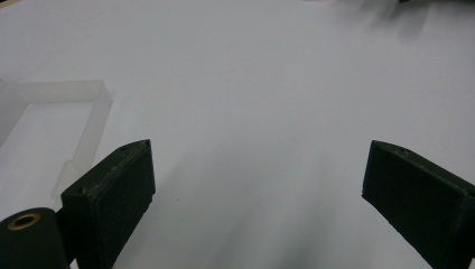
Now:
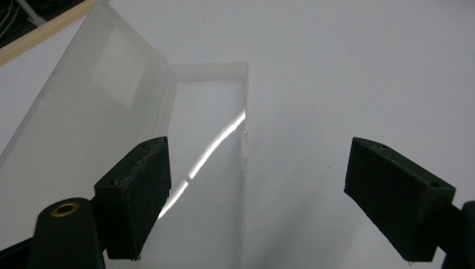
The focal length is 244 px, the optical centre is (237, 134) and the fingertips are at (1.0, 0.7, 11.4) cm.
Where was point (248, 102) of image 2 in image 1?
[104, 128]
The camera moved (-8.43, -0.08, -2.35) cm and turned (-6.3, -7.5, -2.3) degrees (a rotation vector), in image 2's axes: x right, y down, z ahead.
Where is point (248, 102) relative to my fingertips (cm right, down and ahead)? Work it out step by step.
Match in image 1: (104, 128)
Lens distortion: small
With the camera's turn undone = (104, 128) rotated by (6.3, 7.5, 2.3) degrees = (143, 98)
Shift in x = 143 - 248 = -105 px
Pixels from centre = 143 - 237 = -94 px
Depth = (focal length * move right - pixels from centre * move ahead) / shift = (244 * (-8.43) - (-94) * (-2.35)) / (-105) = (-2056.92 - 220.9) / (-105) = -2277.82 / (-105) = 21.7 cm
Right of the camera = (x - centre x) * depth / focal length = (248 - 237) * 21.7 / 244 = 1.0 cm
Down from the camera = (y - centre y) * depth / focal length = (102 - 134) * 21.7 / 244 = -2.8 cm
From the fingertips = (right, down, depth) - fingertips = (1.0, -2.8, 21.7) - (1.0, 0.7, 11.4) = (0.0, -3.5, 10.3) cm
Between the fingers? no
